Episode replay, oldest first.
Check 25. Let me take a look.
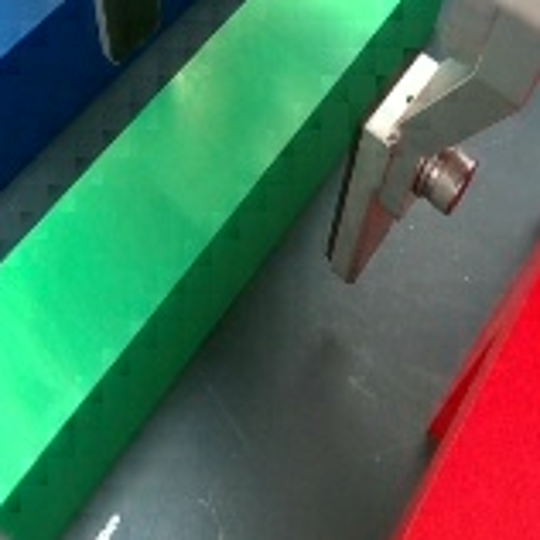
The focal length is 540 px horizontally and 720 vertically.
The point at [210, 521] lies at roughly 14.3 cm from the camera.
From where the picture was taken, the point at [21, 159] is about 18.0 cm away.
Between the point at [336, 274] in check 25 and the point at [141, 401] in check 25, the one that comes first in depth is the point at [141, 401] in check 25.
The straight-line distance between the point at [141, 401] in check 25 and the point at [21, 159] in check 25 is 8.8 cm.
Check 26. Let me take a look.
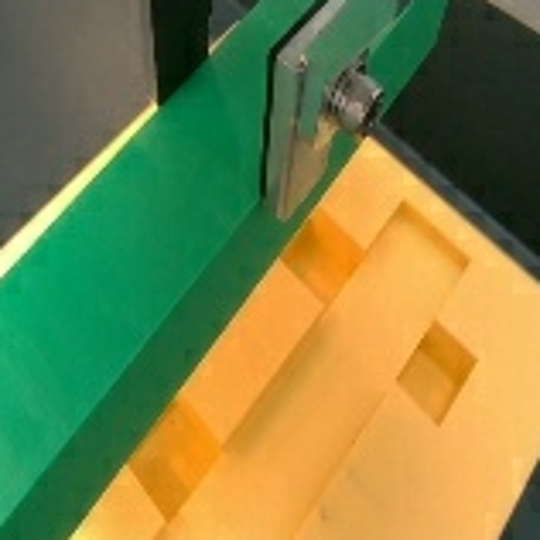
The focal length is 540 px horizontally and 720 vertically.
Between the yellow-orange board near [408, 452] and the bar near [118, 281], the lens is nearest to the bar.
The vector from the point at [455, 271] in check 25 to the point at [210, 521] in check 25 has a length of 9.5 cm.
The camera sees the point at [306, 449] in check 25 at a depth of 15.2 cm.
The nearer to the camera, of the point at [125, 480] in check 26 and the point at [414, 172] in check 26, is the point at [125, 480] in check 26.
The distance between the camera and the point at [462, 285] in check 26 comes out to 27.0 cm.
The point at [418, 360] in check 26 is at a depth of 28.1 cm.
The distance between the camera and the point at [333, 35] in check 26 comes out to 10.8 cm.
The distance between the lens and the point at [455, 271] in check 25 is 17.6 cm.
